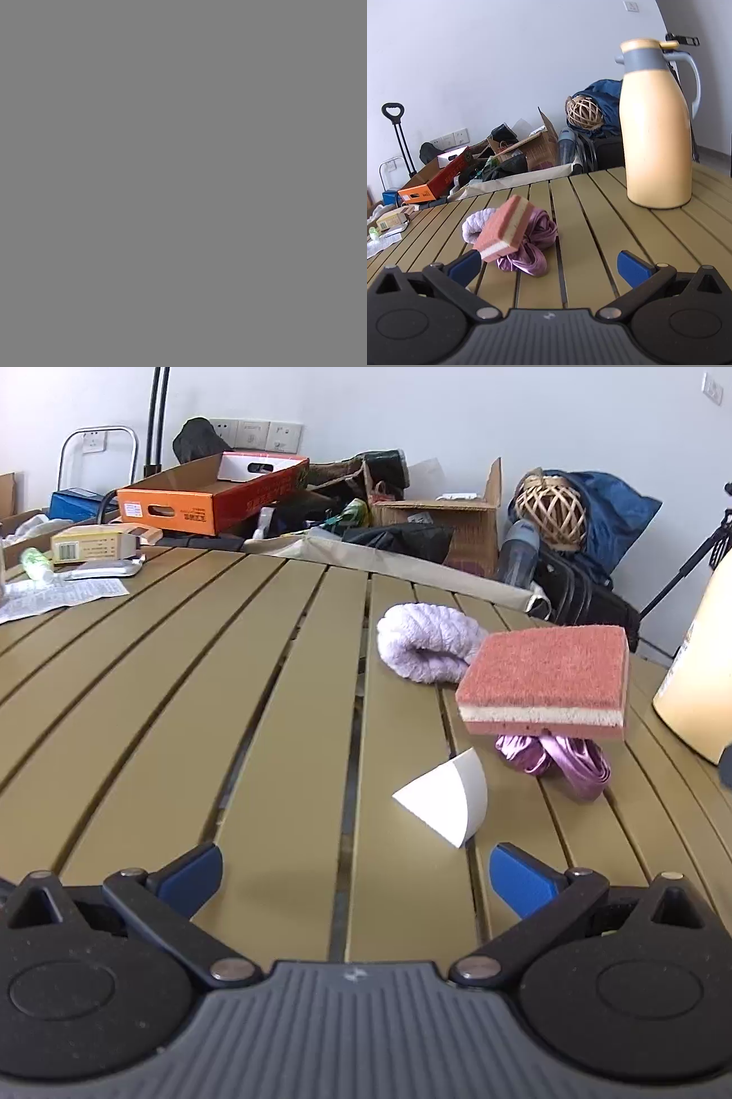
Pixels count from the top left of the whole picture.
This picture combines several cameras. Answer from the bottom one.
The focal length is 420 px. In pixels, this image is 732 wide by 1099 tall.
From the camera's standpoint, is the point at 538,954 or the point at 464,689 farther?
the point at 464,689

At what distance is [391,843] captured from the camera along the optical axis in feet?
0.627

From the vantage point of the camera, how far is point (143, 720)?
0.224 m

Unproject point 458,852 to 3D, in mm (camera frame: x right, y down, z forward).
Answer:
(45, 57, 194)

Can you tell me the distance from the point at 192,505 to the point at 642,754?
0.681m

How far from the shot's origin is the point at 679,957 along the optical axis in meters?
0.050

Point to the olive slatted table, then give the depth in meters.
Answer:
[135,716], 0.225 meters

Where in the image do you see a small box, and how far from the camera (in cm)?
[96,545], 43.6 cm

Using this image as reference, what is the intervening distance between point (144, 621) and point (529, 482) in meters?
0.980

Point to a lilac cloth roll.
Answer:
(425, 643)

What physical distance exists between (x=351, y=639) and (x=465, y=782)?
0.218 m

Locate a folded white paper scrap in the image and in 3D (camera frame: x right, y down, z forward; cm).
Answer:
(447, 804), at (3.8, 3.3, 19.2)

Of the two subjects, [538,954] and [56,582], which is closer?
[538,954]

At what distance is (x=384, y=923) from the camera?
6.14 inches

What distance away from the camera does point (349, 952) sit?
142 millimetres

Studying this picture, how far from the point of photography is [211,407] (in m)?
0.835

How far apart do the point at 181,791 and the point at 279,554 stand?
49.5 centimetres

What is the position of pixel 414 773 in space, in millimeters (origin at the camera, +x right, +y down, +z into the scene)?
(27, 23, 236)

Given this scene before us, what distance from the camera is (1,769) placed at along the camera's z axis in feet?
0.538

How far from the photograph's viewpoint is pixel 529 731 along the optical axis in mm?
236

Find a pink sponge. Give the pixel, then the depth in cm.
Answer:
[549, 680], 21.8 cm

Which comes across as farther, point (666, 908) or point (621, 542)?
point (621, 542)

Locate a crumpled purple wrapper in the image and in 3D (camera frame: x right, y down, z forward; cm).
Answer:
(563, 761), at (12.0, 1.7, 23.5)
